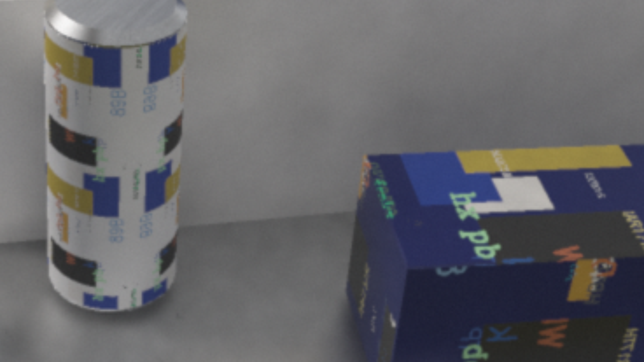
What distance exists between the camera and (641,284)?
54.5 centimetres

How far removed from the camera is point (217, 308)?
1.969 feet

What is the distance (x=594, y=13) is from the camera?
2.077 ft

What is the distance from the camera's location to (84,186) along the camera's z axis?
0.551m

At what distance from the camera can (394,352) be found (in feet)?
1.775

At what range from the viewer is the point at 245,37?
1.945ft
